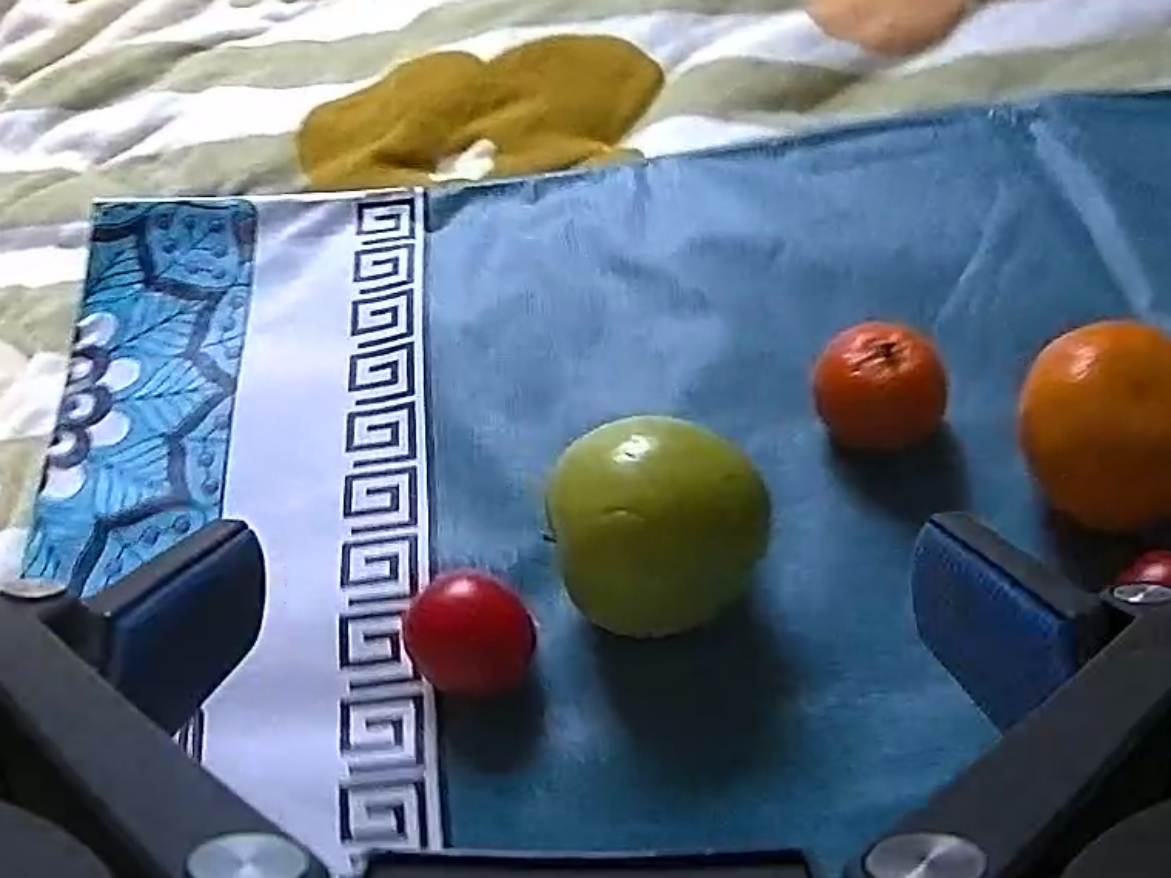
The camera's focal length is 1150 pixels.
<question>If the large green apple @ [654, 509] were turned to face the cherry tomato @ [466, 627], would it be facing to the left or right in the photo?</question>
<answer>left</answer>
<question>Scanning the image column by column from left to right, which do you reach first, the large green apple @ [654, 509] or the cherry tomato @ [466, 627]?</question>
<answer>the cherry tomato</answer>
